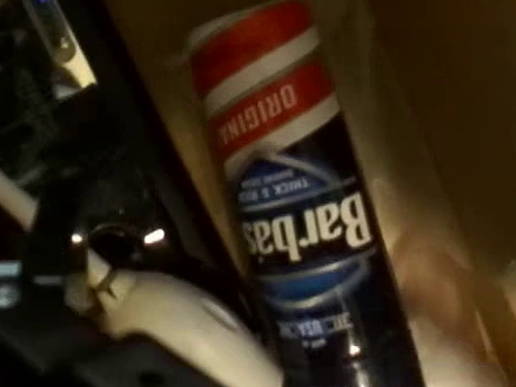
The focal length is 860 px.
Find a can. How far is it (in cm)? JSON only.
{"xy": [319, 260], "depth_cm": 20.8}
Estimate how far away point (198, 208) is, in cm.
23.7
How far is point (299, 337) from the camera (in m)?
0.210
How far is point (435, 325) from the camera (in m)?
0.241
